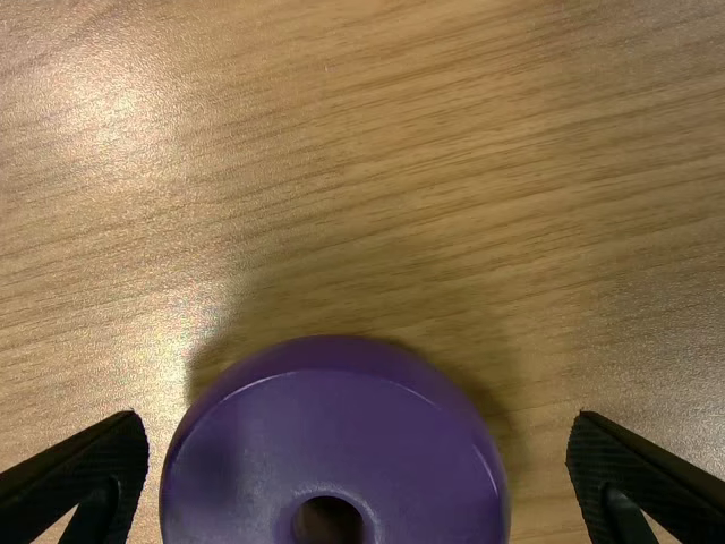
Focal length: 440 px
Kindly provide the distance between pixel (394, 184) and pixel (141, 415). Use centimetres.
My estimate is 8.6 cm.
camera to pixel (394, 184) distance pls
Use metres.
Roughly 0.099 m from the viewpoint.
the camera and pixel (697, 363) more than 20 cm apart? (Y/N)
N
